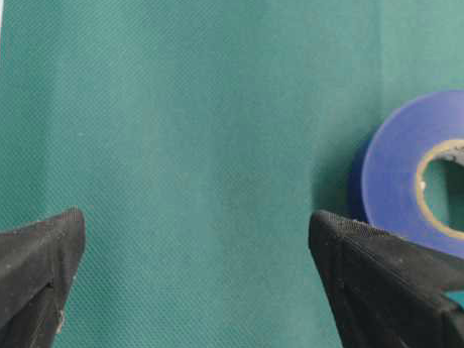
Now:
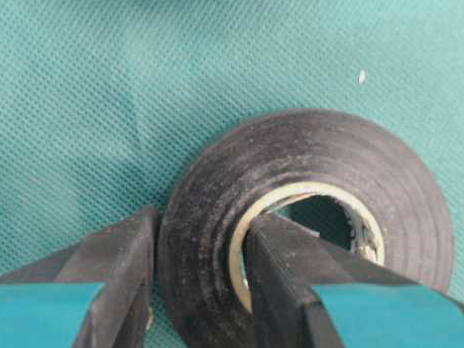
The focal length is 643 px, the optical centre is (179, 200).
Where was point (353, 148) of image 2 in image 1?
out of view
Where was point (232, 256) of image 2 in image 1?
moved
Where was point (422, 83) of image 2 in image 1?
out of view
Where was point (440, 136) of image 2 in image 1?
out of view
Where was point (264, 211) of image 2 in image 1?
moved
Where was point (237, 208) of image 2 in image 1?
moved
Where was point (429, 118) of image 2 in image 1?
out of view
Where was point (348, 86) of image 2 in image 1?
out of view
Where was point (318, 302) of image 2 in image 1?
on the gripper
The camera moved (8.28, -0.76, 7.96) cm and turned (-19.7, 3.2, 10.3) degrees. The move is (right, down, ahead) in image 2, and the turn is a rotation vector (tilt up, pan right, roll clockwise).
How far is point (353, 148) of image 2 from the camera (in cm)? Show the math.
In image 1: out of view, so can't triangulate
Estimated depth ≈ 14.1 cm
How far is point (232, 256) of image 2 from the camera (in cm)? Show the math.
In image 1: it moved, so can't triangulate
Estimated depth ≈ 14.2 cm
